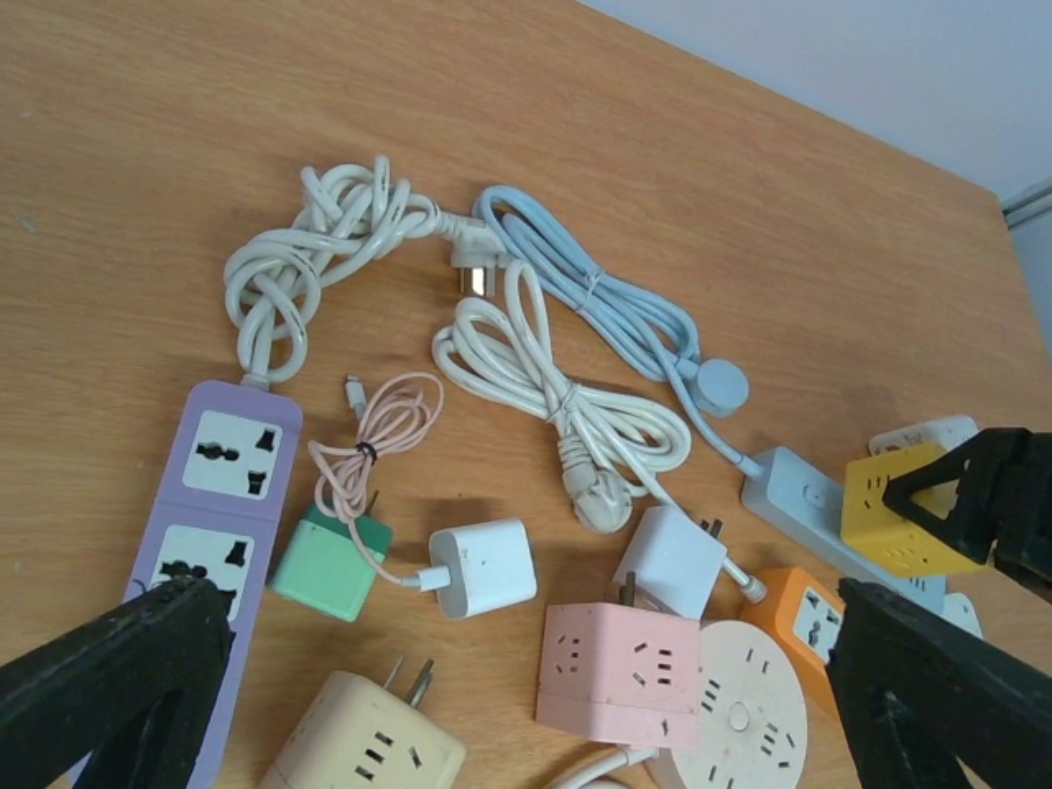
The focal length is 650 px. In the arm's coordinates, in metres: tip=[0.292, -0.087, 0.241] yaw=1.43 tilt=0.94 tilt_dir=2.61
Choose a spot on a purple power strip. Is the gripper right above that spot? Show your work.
Purple power strip: pixel (224, 484)
Spot straight below the gripper: (285, 638)
Error right in the picture ≈ -0.038 m
Error up in the picture ≈ 0.059 m
Picture right, in the arm's axes = (cos(yaw), sin(yaw)) = (cos(1.43), sin(1.43)) = (0.140, 0.990)
Picture up, in the arm's axes = (-sin(yaw), cos(yaw)) = (-0.990, 0.140)
Move = error right · picture right + error up · picture up = -0.038 · (0.140, 0.990) + 0.059 · (-0.990, 0.140) = (-0.064, -0.029) m
New position = tip + move = (0.292, -0.087) + (-0.064, -0.029) = (0.228, -0.116) m
Distance to move = √((-0.064)² + (-0.029)²) = 0.070 m
Lined up (within 0.02 m)? 0.070 ≥ 0.02, so no
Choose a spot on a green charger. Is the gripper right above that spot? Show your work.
Green charger: pixel (322, 574)
Spot straight below the gripper: (285, 638)
Error right in the picture ≈ 0.008 m
Error up in the picture ≈ 0.025 m
Picture right, in the arm's axes = (cos(yaw), sin(yaw)) = (cos(1.43), sin(1.43)) = (0.140, 0.990)
Picture up, in the arm's axes = (-sin(yaw), cos(yaw)) = (-0.990, 0.140)
Move = error right · picture right + error up · picture up = 0.008 · (0.140, 0.990) + 0.025 · (-0.990, 0.140) = (-0.024, 0.011) m
New position = tip + move = (0.292, -0.087) + (-0.024, 0.011) = (0.268, -0.076) m
Distance to move = √((-0.024)² + 0.011²) = 0.026 m
Lined up (within 0.02 m)? 0.026 ≥ 0.02, so no
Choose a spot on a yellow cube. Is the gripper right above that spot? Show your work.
Yellow cube: pixel (885, 538)
Spot straight below the gripper: (285, 638)
Error right in the picture ≈ 0.318 m
Error up in the picture ≈ 0.060 m
Picture right, in the arm's axes = (cos(yaw), sin(yaw)) = (cos(1.43), sin(1.43)) = (0.140, 0.990)
Picture up, in the arm's axes = (-sin(yaw), cos(yaw)) = (-0.990, 0.140)
Move = error right · picture right + error up · picture up = 0.318 · (0.140, 0.990) + 0.060 · (-0.990, 0.140) = (-0.015, 0.323) m
New position = tip + move = (0.292, -0.087) + (-0.015, 0.323) = (0.277, 0.236) m
Distance to move = √((-0.015)² + 0.323²) = 0.323 m
Lined up (within 0.02 m)? 0.323 ≥ 0.02, so no
